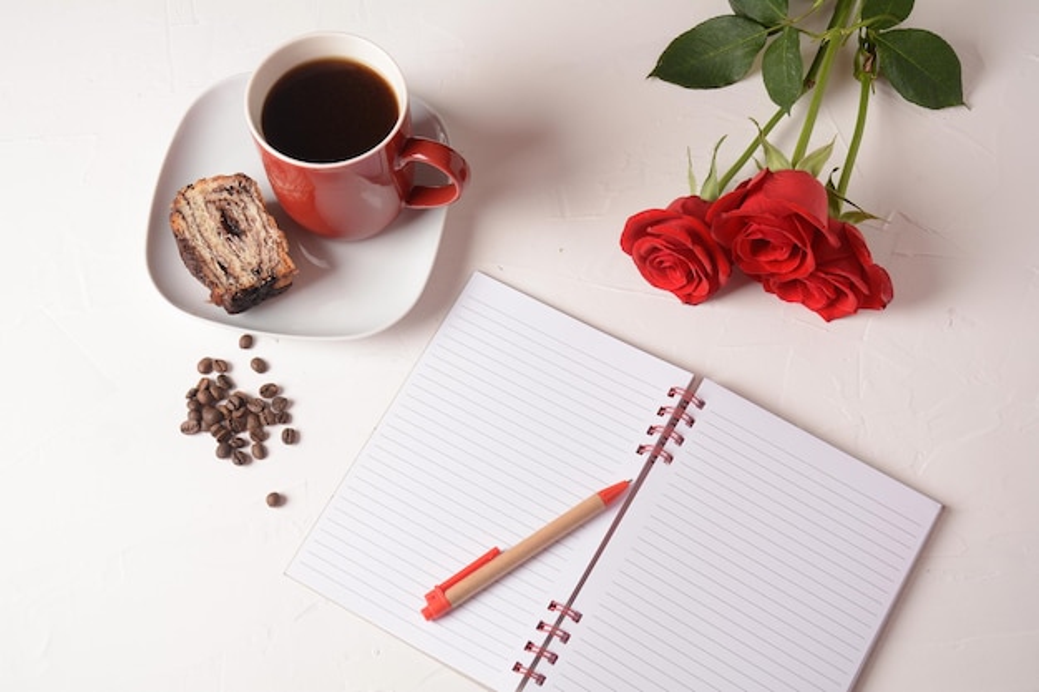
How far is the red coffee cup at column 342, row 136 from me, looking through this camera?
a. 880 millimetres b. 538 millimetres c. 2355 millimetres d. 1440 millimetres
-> a. 880 millimetres
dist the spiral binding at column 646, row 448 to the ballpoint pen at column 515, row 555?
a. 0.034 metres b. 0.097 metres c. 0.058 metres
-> b. 0.097 metres
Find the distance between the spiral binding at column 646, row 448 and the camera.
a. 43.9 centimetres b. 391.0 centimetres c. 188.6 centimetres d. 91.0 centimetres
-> d. 91.0 centimetres
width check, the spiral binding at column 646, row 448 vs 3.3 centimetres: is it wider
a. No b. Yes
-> a. No
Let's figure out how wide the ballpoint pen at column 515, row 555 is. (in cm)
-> 1.0 centimetres
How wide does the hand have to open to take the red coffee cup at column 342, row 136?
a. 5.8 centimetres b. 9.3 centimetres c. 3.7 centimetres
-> b. 9.3 centimetres
